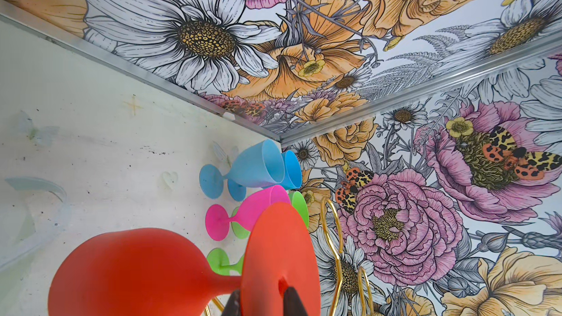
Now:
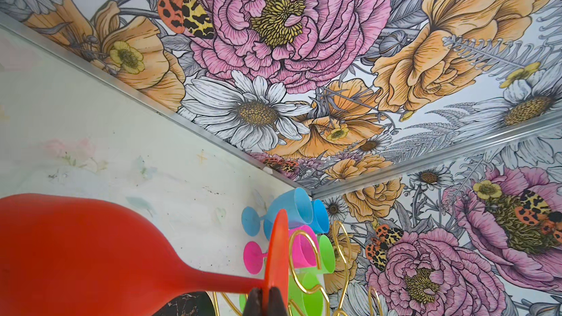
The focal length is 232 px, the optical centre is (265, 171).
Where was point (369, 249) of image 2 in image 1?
[339, 193]
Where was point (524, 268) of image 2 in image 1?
[483, 203]
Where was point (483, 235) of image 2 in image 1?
[450, 173]
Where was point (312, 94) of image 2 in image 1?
[282, 9]
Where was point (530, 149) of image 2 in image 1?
[508, 81]
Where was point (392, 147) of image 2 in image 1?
[369, 83]
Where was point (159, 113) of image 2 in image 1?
[50, 39]
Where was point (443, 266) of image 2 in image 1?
[409, 205]
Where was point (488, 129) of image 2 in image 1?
[471, 60]
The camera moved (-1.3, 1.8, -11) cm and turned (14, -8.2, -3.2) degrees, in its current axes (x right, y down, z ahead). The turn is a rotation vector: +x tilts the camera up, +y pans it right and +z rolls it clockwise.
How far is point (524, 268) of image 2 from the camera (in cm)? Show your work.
In image 1: (483, 203)
Lens distortion: small, but non-square pixels can throw off triangulation
Depth ≈ 62.2 cm
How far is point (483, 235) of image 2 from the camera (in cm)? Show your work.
In image 1: (450, 173)
Lens distortion: small
Corrected for the turn = (450, 173) rotated by (-14, 8.2, 3.2) degrees = (520, 249)
Parallax in x = 520 − 483 = 37 px
Pixels from centre = 520 − 265 = 255 px
Depth = (focal length × move right − pixels from centre × move ahead) / parallax = (232 × (-1.3) − 255 × (-11)) / 37 = (-301.6 − (-2805)) / 37 = 2503.4 / 37 = 67.7 cm
